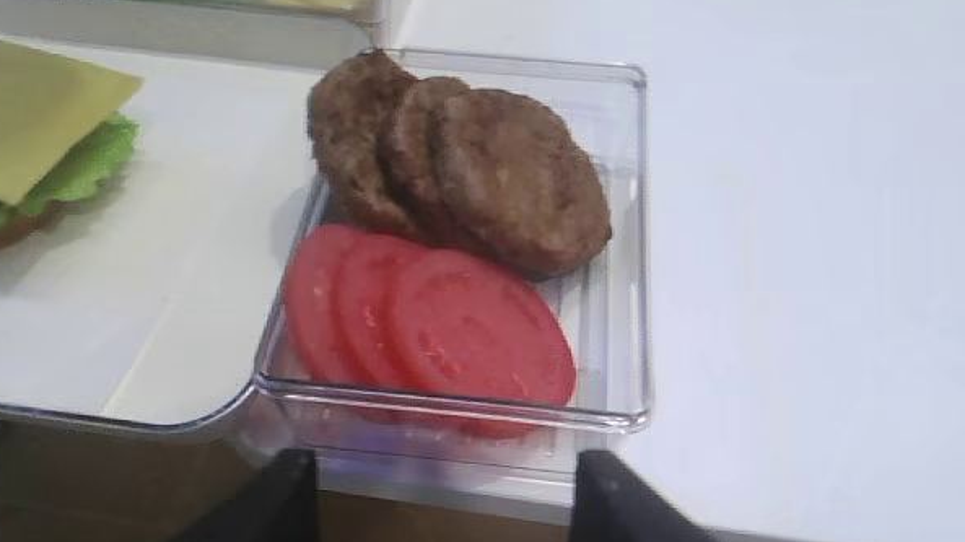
Input: Would the hand remain short of the cheese slice at pixel (5, 116) following a 32 centimetres forward move along its axis? Return a boolean.
Output: false
Input: Using the camera on the wrist, should the hand be nudged up or down to point right at the cheese slice at pixel (5, 116)?
Output: up
Input: Would you need to slide right to line up with the cheese slice at pixel (5, 116)? Return a boolean.
Output: false
